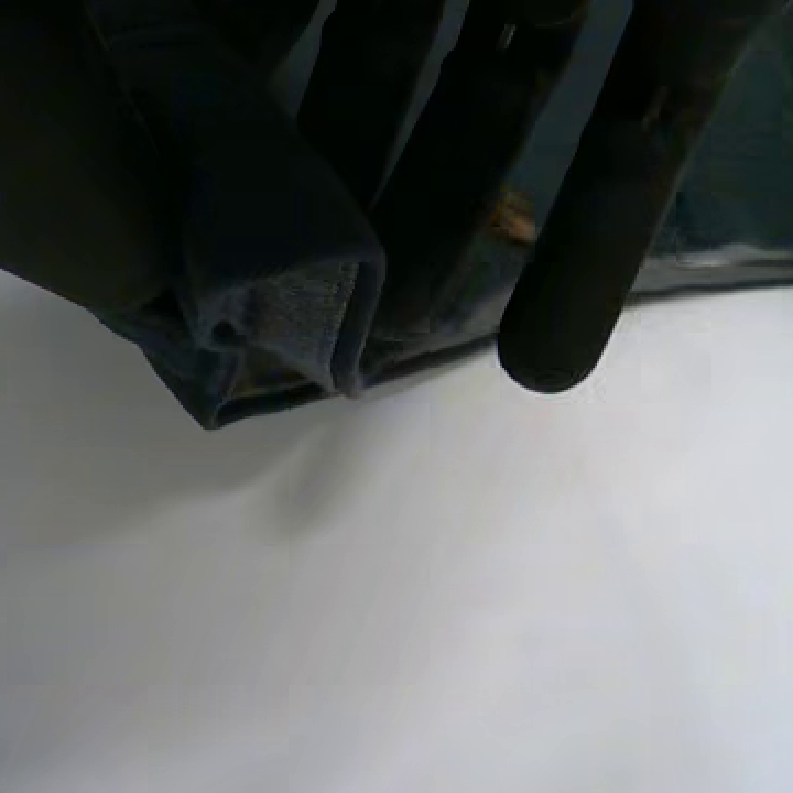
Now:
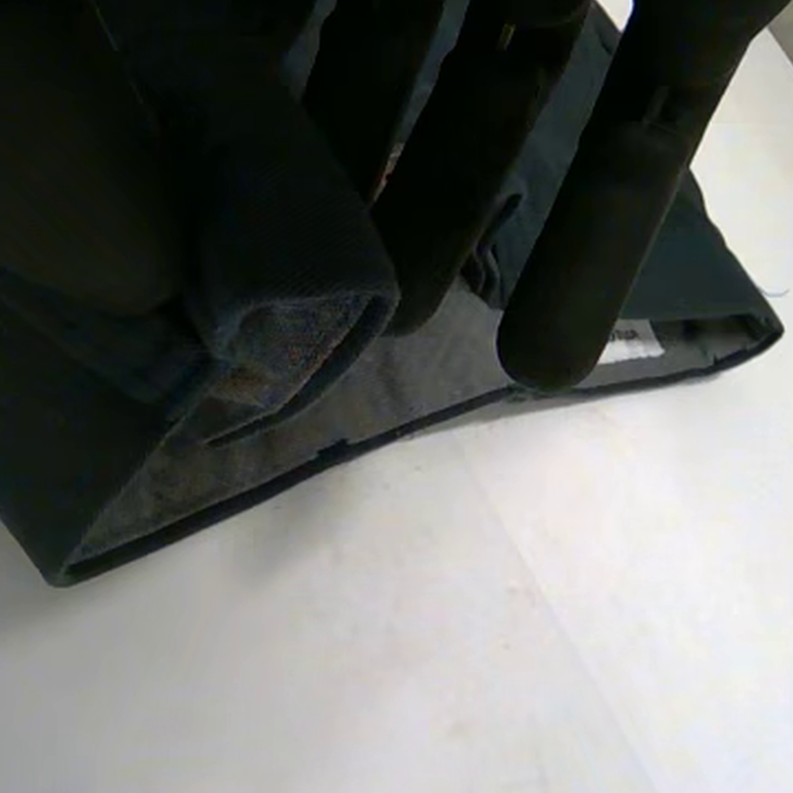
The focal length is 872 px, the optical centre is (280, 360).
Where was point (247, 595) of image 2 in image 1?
[350, 485]
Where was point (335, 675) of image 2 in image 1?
[423, 565]
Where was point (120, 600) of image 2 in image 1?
[238, 474]
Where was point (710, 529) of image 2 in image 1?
out of view
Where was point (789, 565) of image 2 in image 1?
out of view
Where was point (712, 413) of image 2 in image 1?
out of view
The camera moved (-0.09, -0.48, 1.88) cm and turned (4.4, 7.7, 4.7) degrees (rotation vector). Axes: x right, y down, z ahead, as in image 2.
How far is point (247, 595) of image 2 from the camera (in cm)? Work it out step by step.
In image 1: (350, 485)
Lens distortion: small
Corrected for the turn = (350, 485) rotated by (-4.4, -7.7, -4.7) degrees = (246, 552)
Parallax in y = 552 - 595 = -43 px
Pixels from centre = 552 - 360 = 192 px
Depth = (focal length * move down - pixels from centre * move ahead) / parallax = (872 * (-0.48) - 192 * 1.88) / (-43) = (-418.56 - 360.96) / (-43) = -779.52 / (-43) = 18.1 cm
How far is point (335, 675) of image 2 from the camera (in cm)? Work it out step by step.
In image 1: (423, 565)
Lens distortion: small
Corrected for the turn = (423, 565) rotated by (-4.4, -7.7, -4.7) degrees = (325, 626)
Parallax in y = 626 - 675 = -49 px
Pixels from centre = 626 - 360 = 266 px
Depth = (focal length * move down - pixels from centre * move ahead) / parallax = (872 * (-0.48) - 266 * 1.88) / (-49) = (-418.56 - 500.08) / (-49) = -918.64 / (-49) = 18.7 cm
